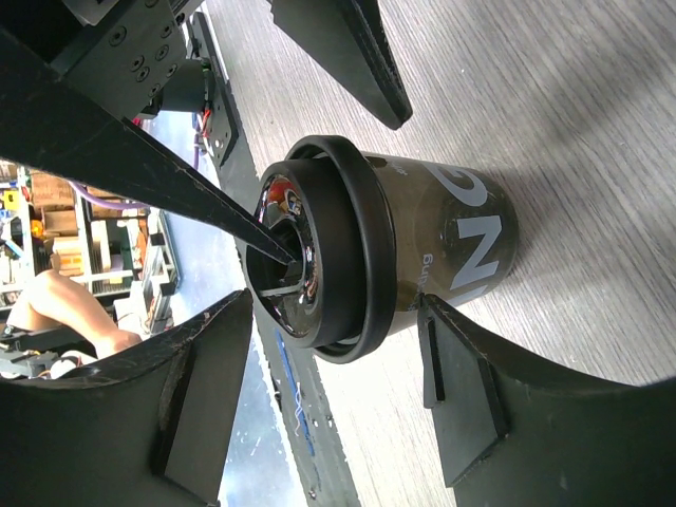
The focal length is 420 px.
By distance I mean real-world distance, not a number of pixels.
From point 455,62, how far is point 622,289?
0.13 metres

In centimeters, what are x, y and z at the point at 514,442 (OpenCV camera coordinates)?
(2.8, 3.0, 6.6)

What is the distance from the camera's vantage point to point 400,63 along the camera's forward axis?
24.4 centimetres

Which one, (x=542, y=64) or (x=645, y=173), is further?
(x=542, y=64)

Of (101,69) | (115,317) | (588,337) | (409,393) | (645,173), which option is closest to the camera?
(101,69)

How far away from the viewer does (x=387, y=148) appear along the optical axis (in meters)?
0.26

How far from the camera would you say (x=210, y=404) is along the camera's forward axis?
10.4cm

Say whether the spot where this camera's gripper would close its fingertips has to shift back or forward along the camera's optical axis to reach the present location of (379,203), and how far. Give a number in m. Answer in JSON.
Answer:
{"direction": "back", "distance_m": 0.019}

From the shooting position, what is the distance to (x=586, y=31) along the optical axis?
0.16 m

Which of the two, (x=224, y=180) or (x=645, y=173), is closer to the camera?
(x=645, y=173)

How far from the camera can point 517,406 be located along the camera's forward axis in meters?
0.07

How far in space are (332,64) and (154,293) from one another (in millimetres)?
871

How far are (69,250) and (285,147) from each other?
12.878 feet

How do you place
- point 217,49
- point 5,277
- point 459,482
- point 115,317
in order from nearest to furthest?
point 459,482, point 217,49, point 115,317, point 5,277

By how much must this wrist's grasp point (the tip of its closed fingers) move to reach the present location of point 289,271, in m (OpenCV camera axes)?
(-0.017, -0.011, 0.013)

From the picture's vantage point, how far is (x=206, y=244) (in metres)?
0.61

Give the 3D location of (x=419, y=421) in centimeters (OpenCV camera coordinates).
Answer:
(5.2, 10.9, 26.6)

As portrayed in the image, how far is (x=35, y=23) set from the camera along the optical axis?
100mm

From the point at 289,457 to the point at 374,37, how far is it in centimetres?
42.8

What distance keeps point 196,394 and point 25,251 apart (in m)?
4.19

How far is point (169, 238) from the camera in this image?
2.696 feet

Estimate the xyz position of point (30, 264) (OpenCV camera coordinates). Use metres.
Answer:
(-2.571, 0.095, 3.398)

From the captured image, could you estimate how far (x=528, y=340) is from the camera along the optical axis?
0.20 metres

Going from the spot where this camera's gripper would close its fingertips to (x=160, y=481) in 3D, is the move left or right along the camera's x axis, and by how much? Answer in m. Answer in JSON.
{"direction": "left", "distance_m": 0.031}

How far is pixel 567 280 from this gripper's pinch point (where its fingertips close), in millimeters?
104

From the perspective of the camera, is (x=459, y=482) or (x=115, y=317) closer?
(x=459, y=482)

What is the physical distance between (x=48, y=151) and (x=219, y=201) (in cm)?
4.7
